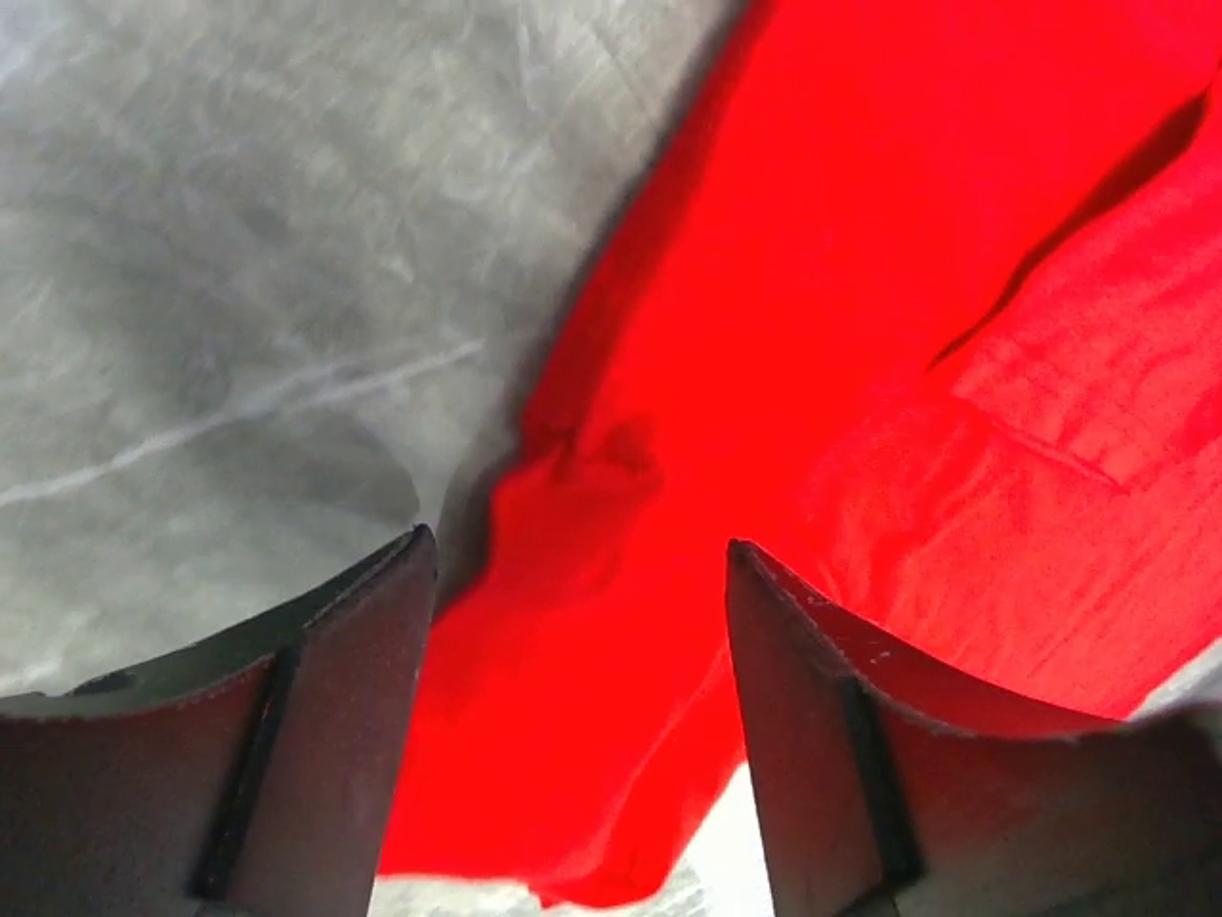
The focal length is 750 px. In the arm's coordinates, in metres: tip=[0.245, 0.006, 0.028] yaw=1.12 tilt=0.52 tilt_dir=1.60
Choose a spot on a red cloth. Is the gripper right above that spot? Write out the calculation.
Red cloth: at (888, 176)
Going straight down, the gripper lands at: (552, 513)
Gap right in the picture ~ 0.076 m
Gap up in the picture ~ 0.060 m
Picture right, in the arm's axes = (cos(yaw), sin(yaw)) = (cos(1.12), sin(1.12)) = (0.436, 0.900)
Picture up, in the arm's axes = (-sin(yaw), cos(yaw)) = (-0.900, 0.436)
Move = gap right * picture right + gap up * picture up = 0.076 * (0.436, 0.900) + 0.060 * (-0.900, 0.436) = (-0.021, 0.095) m
Target = tip + move = (0.245, 0.006) + (-0.021, 0.095) = (0.224, 0.101) m
Distance to move = sqrt((-0.021)**2 + 0.095**2) = 0.097 m
Lined up (within 0.02 m)? 0.097 >= 0.02, so no
